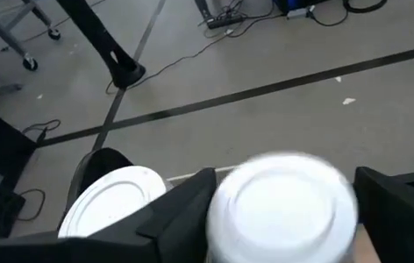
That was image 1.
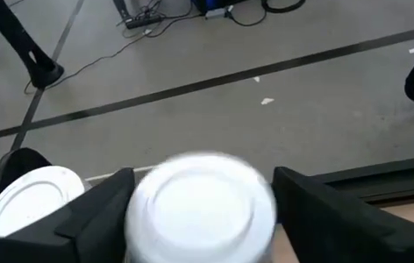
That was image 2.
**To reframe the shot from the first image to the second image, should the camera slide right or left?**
Right.

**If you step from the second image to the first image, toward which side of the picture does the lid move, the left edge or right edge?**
Right edge.

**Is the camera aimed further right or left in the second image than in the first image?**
Right.

